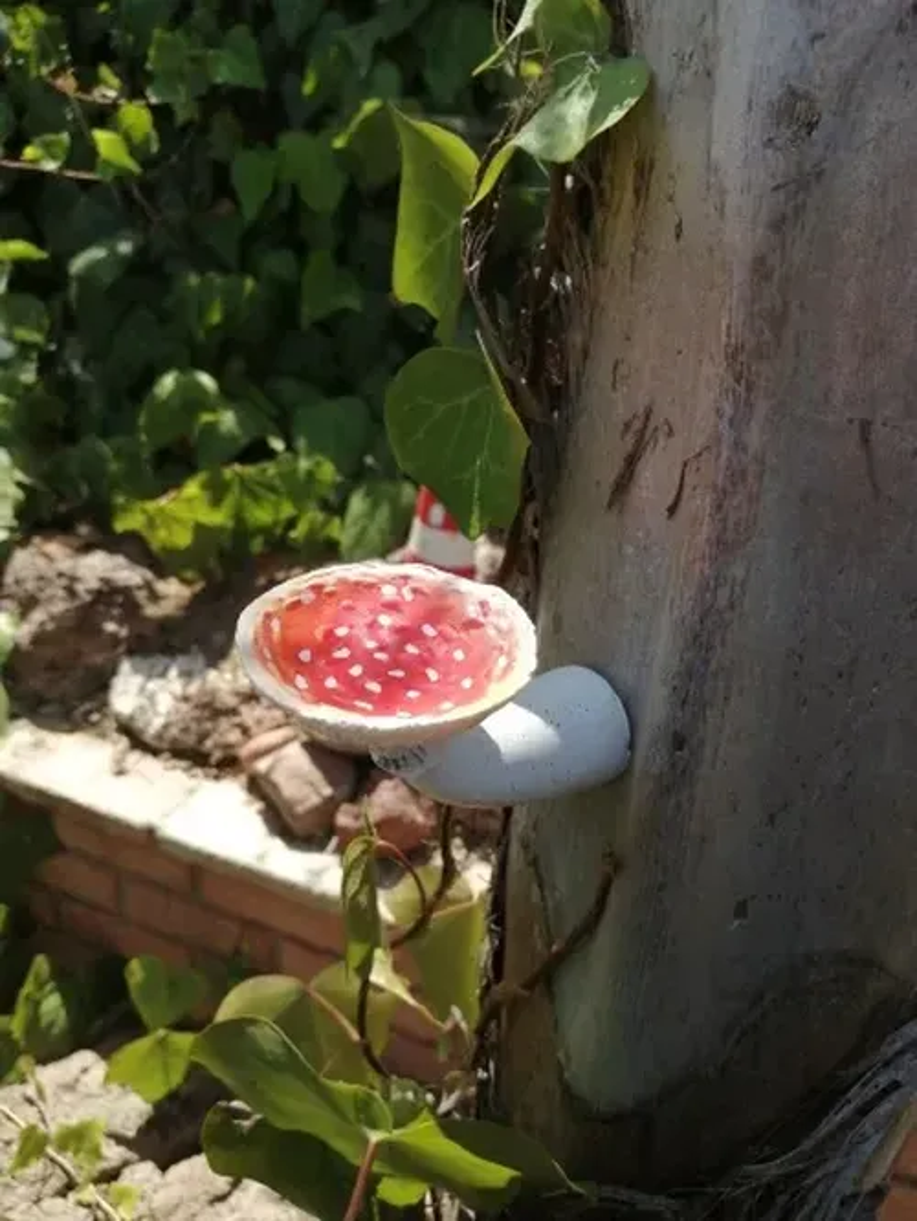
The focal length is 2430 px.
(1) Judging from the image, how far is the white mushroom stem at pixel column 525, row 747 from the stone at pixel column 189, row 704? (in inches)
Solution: About 23.4 inches
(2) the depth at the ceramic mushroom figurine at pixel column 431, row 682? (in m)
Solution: About 0.828 meters
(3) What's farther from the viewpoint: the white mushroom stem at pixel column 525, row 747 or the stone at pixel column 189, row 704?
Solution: The stone
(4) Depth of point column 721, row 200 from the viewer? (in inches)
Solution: About 30.4 inches
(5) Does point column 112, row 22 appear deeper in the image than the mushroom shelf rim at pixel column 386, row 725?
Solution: Yes
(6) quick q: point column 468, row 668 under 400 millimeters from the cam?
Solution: No
